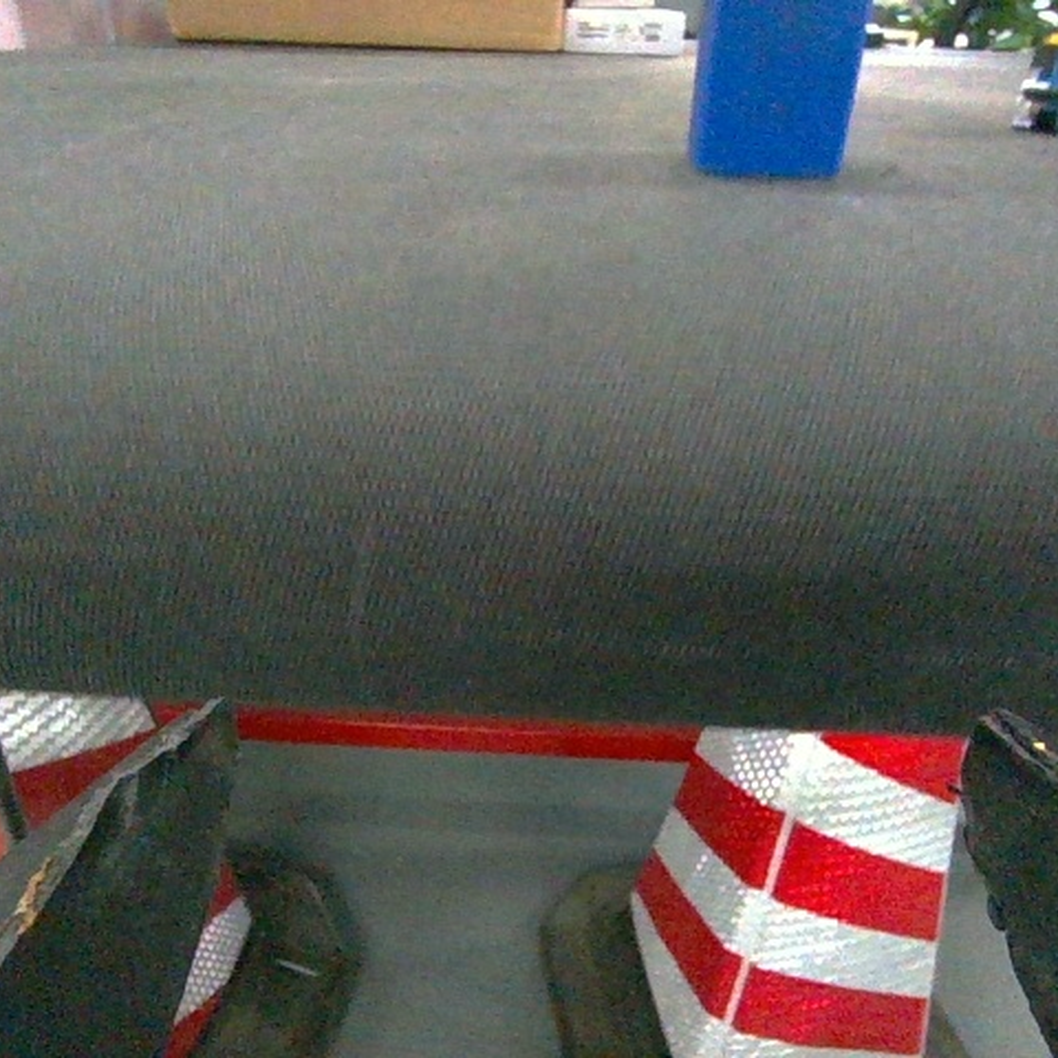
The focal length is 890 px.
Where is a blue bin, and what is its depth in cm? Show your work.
Location: (779, 60)
Edges: (696, 85), (853, 90)
Size in the image = sqrt((853 - 696)**2 + (90 - 85)**2) = 157 px
True size ~ 4.8 cm
Distance from the camera = focal length * true size / size in the image = 890 * 4.8 / 157 = 27.2 cm
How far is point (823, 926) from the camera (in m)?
0.587
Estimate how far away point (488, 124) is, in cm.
38.5
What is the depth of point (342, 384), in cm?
17.0
